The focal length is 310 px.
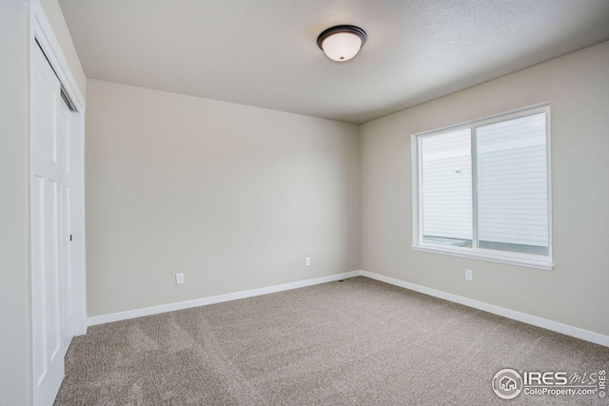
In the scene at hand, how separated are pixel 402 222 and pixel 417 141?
3.75ft

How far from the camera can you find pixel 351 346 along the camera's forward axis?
2590mm

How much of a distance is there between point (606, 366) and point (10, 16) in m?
3.99

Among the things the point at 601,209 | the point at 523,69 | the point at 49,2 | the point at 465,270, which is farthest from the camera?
the point at 465,270

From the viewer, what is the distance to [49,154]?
1.87 meters

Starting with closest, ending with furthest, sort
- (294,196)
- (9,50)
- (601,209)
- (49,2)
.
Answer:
(9,50)
(49,2)
(601,209)
(294,196)

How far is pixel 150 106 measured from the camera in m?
3.40

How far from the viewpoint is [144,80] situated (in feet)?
10.4

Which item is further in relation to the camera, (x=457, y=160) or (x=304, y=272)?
(x=304, y=272)

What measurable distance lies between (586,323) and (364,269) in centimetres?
279

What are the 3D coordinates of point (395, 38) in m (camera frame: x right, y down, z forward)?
(0.72, -1.30, 2.43)

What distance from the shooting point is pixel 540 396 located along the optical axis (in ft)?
6.29

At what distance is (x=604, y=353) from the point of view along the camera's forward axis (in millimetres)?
2396

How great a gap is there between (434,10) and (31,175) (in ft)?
8.34

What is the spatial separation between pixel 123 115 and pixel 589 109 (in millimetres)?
4410

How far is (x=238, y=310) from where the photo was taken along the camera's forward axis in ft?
11.4

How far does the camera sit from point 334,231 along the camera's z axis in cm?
483

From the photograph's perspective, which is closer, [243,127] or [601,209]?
[601,209]

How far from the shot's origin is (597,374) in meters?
2.12

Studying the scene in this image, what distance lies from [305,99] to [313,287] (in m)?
2.58

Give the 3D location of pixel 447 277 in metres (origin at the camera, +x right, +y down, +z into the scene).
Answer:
(1.75, 0.91, 3.76)

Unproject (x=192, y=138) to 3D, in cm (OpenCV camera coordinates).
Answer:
(-132, -77, 364)

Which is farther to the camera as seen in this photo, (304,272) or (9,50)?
(304,272)
